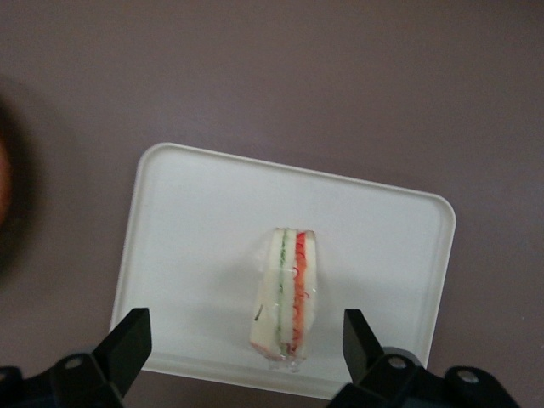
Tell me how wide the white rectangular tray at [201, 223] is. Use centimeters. 26.7 cm.
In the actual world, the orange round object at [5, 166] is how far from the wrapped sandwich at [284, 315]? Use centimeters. 33.9 cm.
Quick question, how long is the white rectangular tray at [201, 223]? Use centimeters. 38.3 cm.
